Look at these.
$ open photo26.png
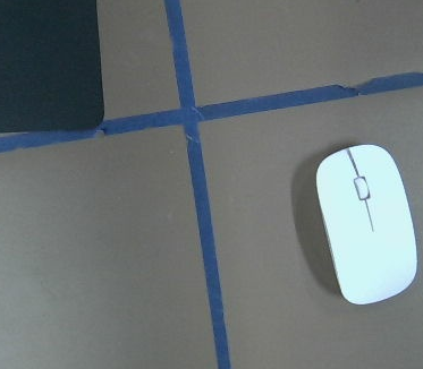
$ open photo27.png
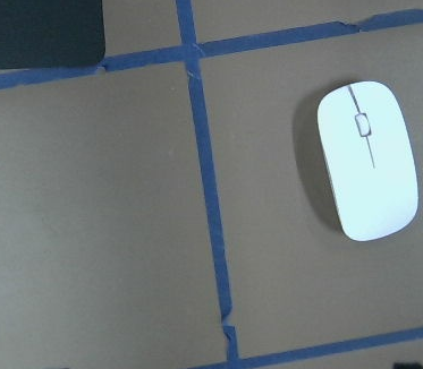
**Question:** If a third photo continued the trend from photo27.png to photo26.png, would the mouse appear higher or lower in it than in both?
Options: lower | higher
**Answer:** lower

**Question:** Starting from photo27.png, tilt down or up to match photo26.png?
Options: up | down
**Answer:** up

